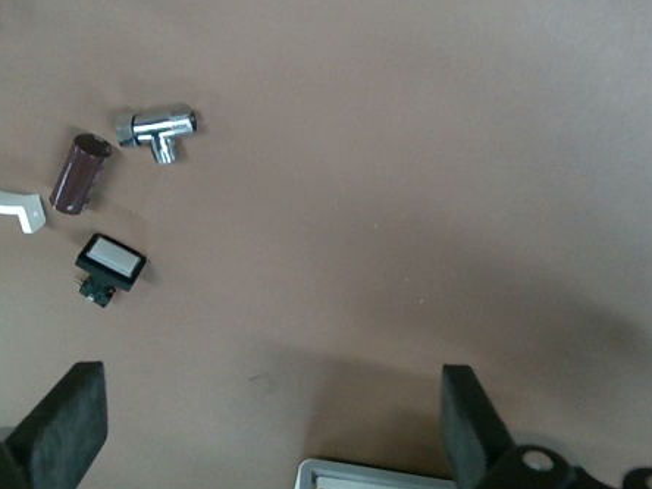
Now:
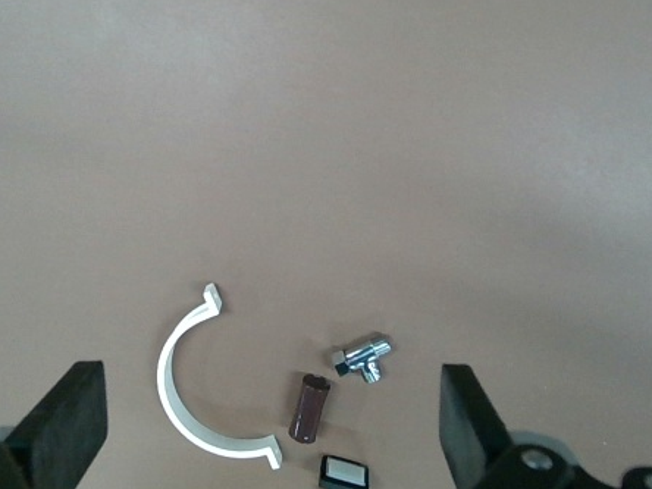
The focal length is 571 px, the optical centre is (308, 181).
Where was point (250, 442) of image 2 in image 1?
[4, 196]
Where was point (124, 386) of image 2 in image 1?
out of view
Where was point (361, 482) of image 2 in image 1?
[127, 272]
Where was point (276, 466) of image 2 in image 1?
[29, 230]
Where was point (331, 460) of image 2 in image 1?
[101, 240]
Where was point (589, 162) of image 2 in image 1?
out of view
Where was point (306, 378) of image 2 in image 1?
[80, 137]
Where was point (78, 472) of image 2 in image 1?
on the gripper
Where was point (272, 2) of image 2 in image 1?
out of view
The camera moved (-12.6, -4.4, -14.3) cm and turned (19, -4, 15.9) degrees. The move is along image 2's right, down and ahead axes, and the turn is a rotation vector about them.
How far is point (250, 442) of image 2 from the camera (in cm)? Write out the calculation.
Same point in image 1: (4, 196)
Lens distortion: small
Corrected for the turn = (4, 196) rotated by (-19, 4, -15.9) degrees = (72, 473)
Shift in x = 72 − 250 = -178 px
Pixels from centre = 72 − 308 = -236 px
Depth = (focal length × move right − pixels from centre × move ahead) / shift = (571 × (-12.6) − (-236) × (-14.3)) / (-178) = (-7194.6 − 3374.8) / (-178) = -10569.4 / (-178) = 59.4 cm
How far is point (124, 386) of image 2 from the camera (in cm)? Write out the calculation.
Same point in image 1: out of view, so can't triangulate
Depth by eye ≈ 59.9 cm
